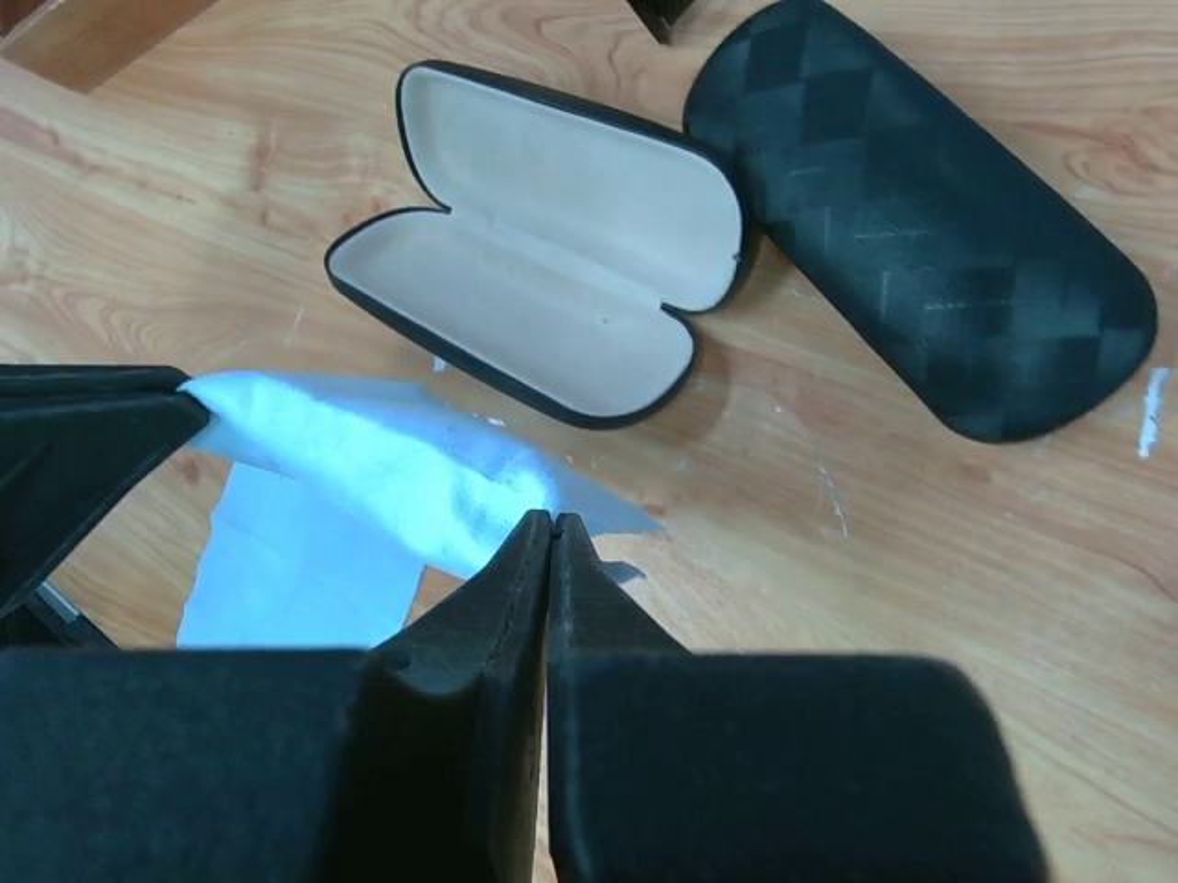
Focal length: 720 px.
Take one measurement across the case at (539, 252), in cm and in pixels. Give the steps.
Real size ≈ 9.9 cm
Endpoints: (485, 382), (601, 105)
Size in the image = √((601 - 485)² + (382 - 105)²) = 300 px
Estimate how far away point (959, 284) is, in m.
0.191
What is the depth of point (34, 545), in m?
0.190
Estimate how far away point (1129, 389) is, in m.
0.203
